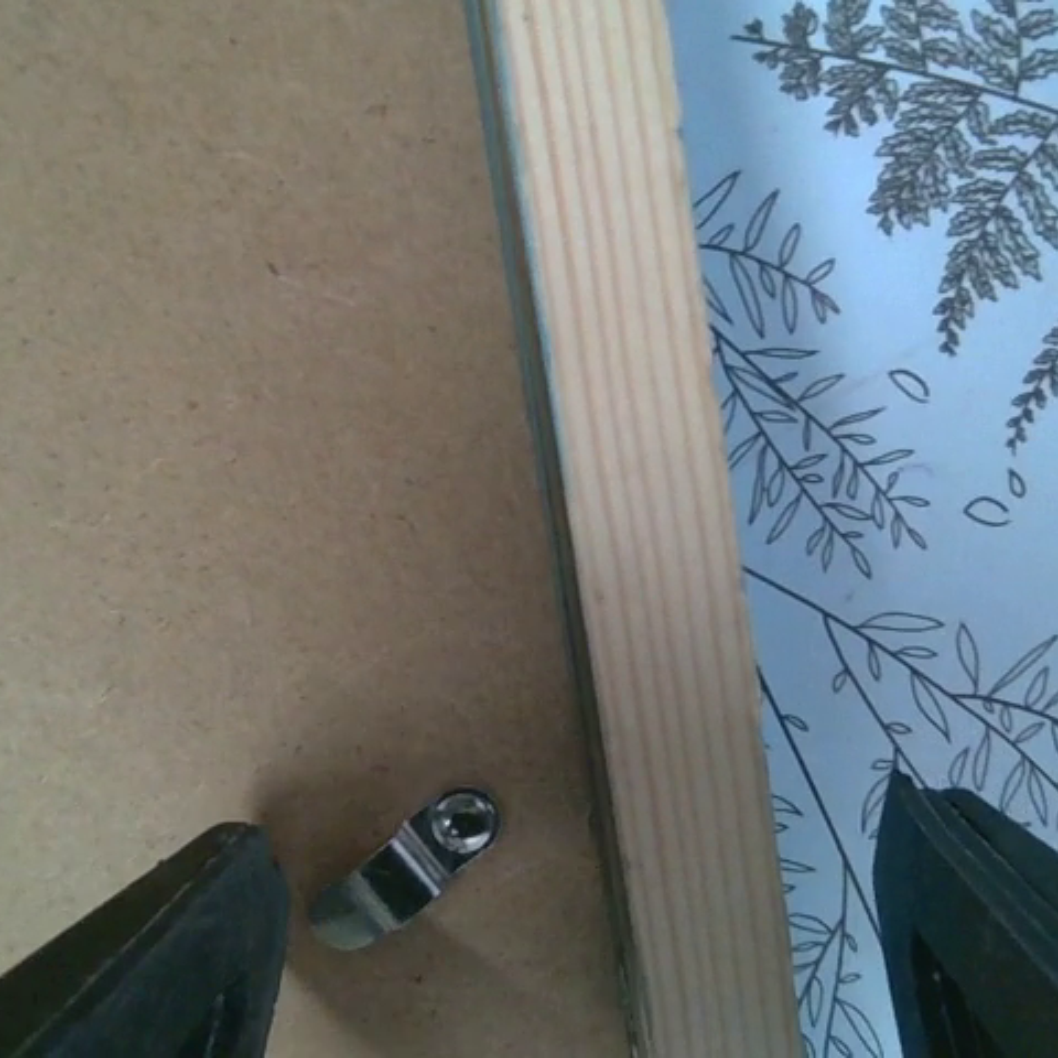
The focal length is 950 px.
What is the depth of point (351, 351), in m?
0.096
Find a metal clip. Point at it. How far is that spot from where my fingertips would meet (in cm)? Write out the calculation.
Where the fingertips would meet: pixel (574, 874), depth ≈ 9.5 cm
Metal clip: pixel (391, 887), depth ≈ 10.0 cm
Ahead = object depth - fingertip depth = 10.0 - 9.5 = 0.5 cm
Right of the fingertips ≈ -1.9 cm
Down from the fingertips ≈ 0.3 cm
Straight-line distance = √(ahead² + right² + down²) = √(0.5² + (-1.9)² + 0.3²) = 2.0 cm
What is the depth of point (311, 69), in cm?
9.3
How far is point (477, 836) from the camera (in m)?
0.101
